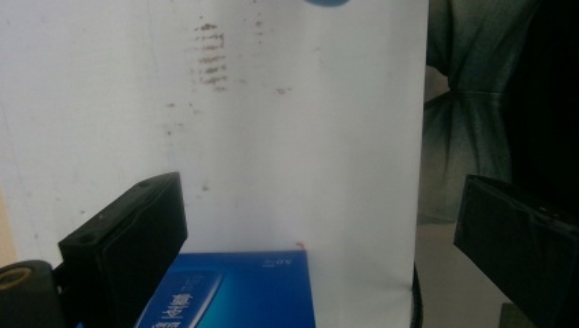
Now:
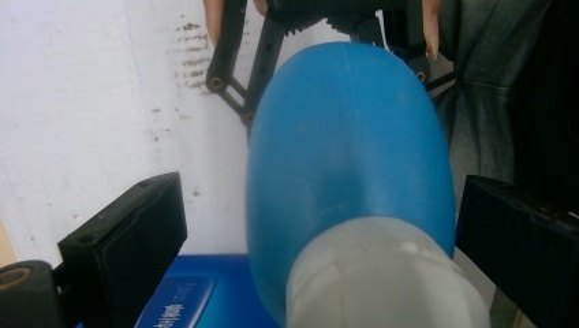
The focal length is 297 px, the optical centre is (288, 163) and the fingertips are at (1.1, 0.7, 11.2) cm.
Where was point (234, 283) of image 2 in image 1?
[242, 276]
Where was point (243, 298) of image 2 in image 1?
[253, 288]
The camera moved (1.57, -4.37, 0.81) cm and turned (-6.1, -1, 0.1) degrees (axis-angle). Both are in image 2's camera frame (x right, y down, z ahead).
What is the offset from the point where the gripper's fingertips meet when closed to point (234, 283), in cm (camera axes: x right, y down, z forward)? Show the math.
In image 1: (242, 276)
Lens distortion: small
With the camera's turn undone = (242, 276) rotated by (6.1, 1, -0.1) degrees = (249, 241)
Disparity in y = 241 - 283 = -42 px
Pixels from centre = 241 - 163 = 78 px
Depth = (focal length · move down - pixels from centre · move ahead) / disparity = (297 · (-4.37) - 78 · 0.81) / (-42) = (-1297.89 - 63.18) / (-42) = -1361.07 / (-42) = 32.4 cm
Right of the camera = (x - centre x) · depth / focal length = (234 - 288) · 32.4 / 297 = -5.9 cm
Down from the camera = (y - centre y) · depth / focal length = (283 - 163) · 32.4 / 297 = 13.1 cm
From the fingertips = (right, down, depth) - fingertips = (-5.9, 13.1, 32.4) - (1.1, 0.7, 11.2) = (-7.0, 12.4, 21.2) cm
Between the fingers? no
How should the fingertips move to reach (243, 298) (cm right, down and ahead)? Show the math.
In image 1: (253, 288)
Lens distortion: small
With the camera's turn undone = (253, 288) rotated by (6.1, 1, -0.1) degrees = (260, 252)
Disparity in y = 252 - 298 = -46 px
Pixels from centre = 252 - 163 = 89 px
Depth = (focal length · move down - pixels from centre · move ahead) / disparity = (297 · (-4.37) - 89 · 0.81) / (-46) = (-1297.89 - 72.09) / (-46) = -1369.98 / (-46) = 29.8 cm
Right of the camera = (x - centre x) · depth / focal length = (243 - 288) · 29.8 / 297 = -4.5 cm
Down from the camera = (y - centre y) · depth / focal length = (298 - 163) · 29.8 / 297 = 13.5 cm
From the fingertips = (right, down, depth) - fingertips = (-4.5, 13.5, 29.8) - (1.1, 0.7, 11.2) = (-5.6, 12.8, 18.6) cm
Between the fingers? no
